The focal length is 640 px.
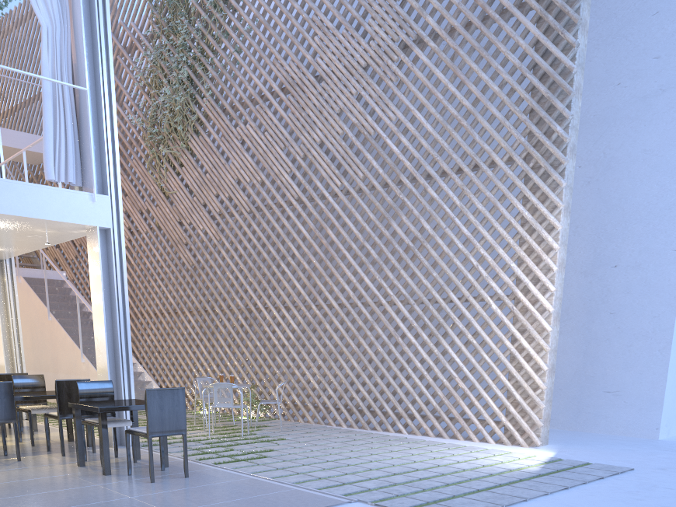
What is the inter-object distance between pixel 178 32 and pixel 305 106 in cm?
163

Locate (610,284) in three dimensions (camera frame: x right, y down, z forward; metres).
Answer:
(1.88, 0.23, 4.76)

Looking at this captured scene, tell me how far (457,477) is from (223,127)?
3.93m

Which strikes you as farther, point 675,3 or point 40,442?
point 675,3

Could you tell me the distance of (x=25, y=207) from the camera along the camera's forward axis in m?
3.55

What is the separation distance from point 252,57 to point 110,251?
7.95ft

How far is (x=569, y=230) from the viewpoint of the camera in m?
5.05

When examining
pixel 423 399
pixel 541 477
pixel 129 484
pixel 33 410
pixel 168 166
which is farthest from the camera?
pixel 168 166

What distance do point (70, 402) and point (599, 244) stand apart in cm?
367

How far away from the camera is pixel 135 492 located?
97.4 inches

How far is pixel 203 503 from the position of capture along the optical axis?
2.30 metres

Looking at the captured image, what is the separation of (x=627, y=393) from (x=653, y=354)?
304 mm

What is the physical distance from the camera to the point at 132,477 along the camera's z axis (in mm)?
2775

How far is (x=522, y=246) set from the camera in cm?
418

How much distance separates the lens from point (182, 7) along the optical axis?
20.8 ft

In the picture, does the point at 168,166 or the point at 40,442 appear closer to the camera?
the point at 40,442

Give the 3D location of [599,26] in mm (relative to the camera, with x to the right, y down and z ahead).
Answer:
(1710, -1358, 5162)

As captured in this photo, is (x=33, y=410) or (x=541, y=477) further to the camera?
(x=33, y=410)

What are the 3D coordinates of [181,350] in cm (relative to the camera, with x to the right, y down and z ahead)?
(-148, 85, 613)

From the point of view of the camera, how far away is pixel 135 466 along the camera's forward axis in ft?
10.1

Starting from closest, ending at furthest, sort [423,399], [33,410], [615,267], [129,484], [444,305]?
[129,484] → [33,410] → [444,305] → [615,267] → [423,399]

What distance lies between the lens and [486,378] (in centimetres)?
413

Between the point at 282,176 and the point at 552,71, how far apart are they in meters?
2.07
